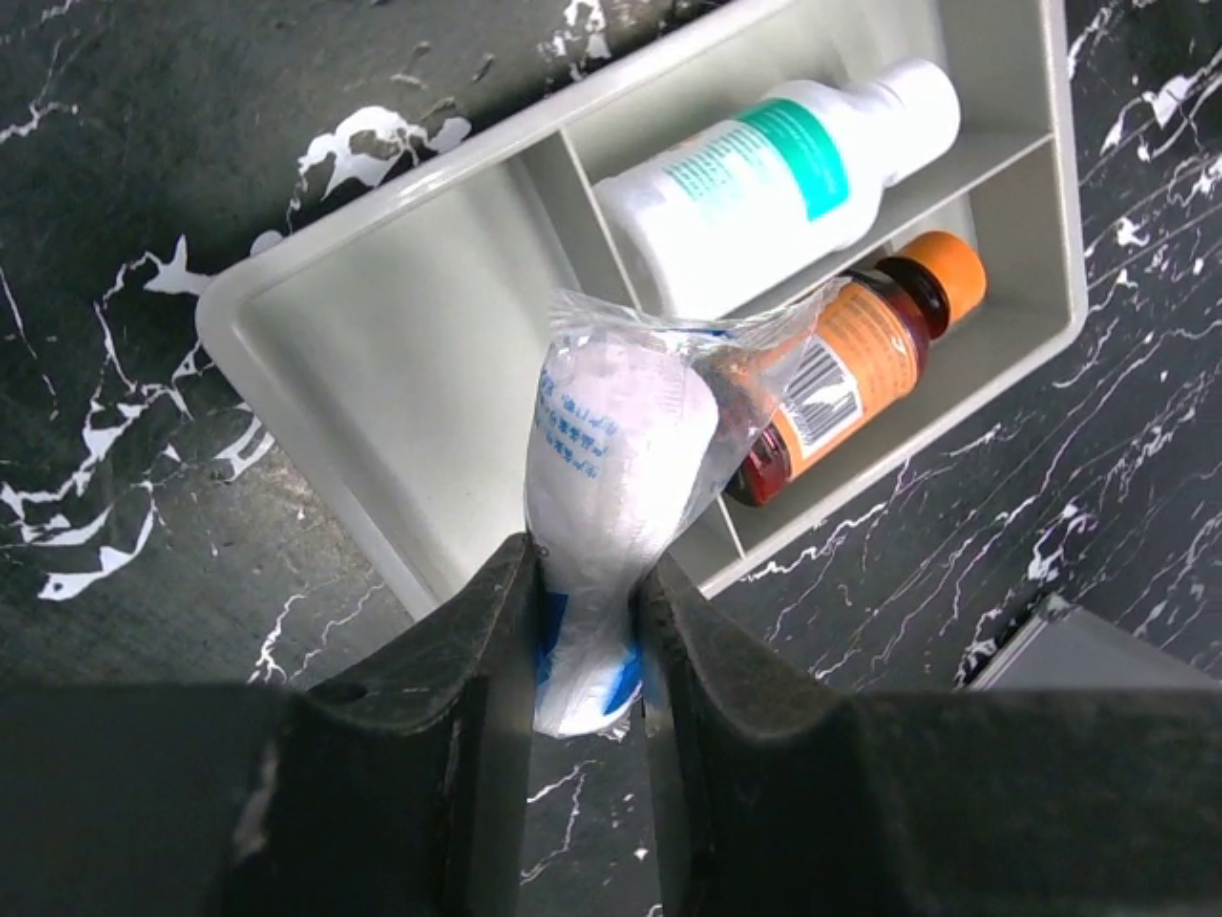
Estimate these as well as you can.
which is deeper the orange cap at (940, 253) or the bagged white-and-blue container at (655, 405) the orange cap
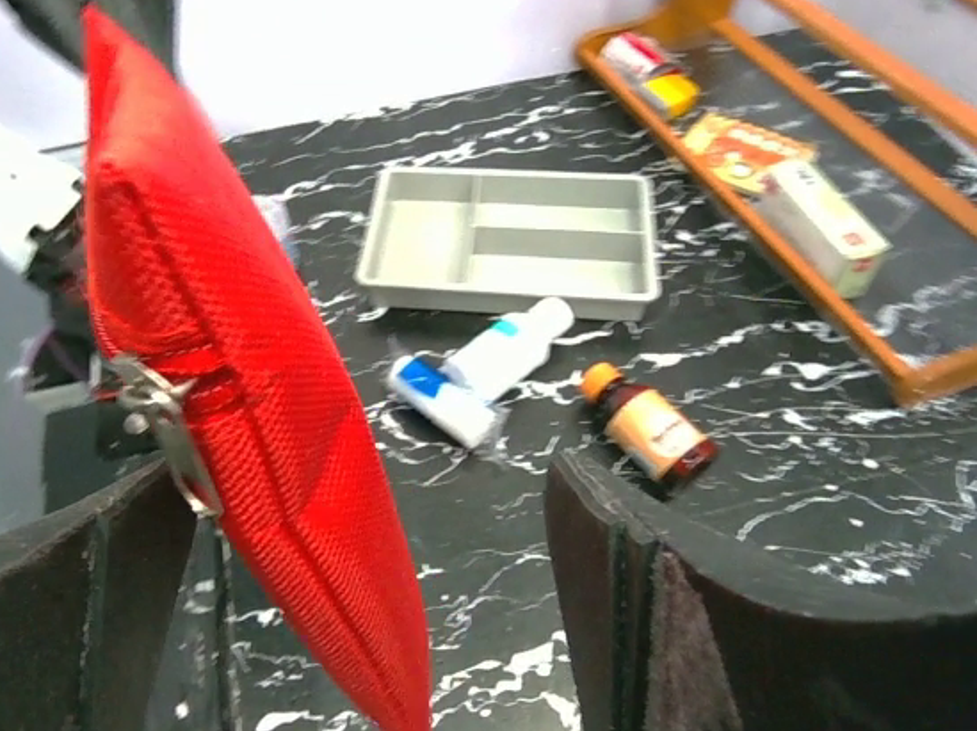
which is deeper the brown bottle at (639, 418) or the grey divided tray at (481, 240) the grey divided tray
